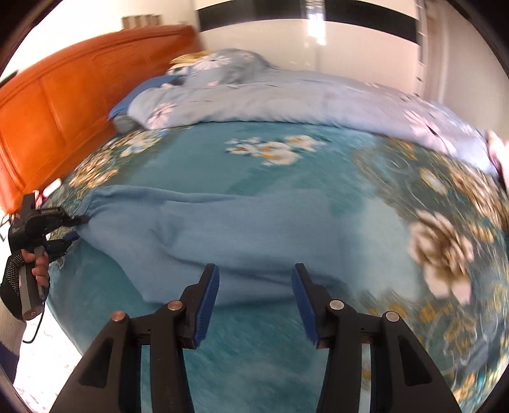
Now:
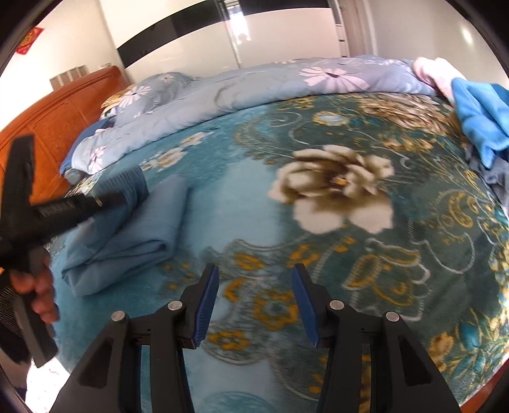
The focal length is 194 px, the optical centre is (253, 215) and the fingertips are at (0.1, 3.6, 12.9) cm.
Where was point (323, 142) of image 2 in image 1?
[433, 207]
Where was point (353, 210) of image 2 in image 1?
[453, 282]
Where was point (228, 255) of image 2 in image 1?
[384, 302]
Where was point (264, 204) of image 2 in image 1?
[405, 258]
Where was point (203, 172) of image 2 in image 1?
[335, 194]
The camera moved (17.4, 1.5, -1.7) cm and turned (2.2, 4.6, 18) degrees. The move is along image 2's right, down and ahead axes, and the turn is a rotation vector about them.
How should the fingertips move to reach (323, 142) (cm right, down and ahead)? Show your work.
Same point in image 1: (433, 207)
Lens distortion: too large to triangulate
Estimated depth ~ 27.1 cm
Right of the camera ~ 10.8 cm
Down from the camera ~ -11.4 cm
Offset = (right, down, depth) - fingertips = (10.8, -11.4, 27.1) - (0.1, 3.6, 12.9) = (10.7, -15.0, 14.2) cm
Is that point where the fingertips would close? no
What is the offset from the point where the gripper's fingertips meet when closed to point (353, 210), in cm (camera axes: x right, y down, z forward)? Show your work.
Same point in image 1: (453, 282)
Lens distortion: too large to triangulate
Estimated depth ~ 17.3 cm
Right of the camera ~ 9.9 cm
Down from the camera ~ -0.6 cm
Offset = (right, down, depth) - fingertips = (9.9, -0.6, 17.3) - (0.1, 3.6, 12.9) = (9.8, -4.2, 4.4) cm
Is that point where the fingertips would close? no
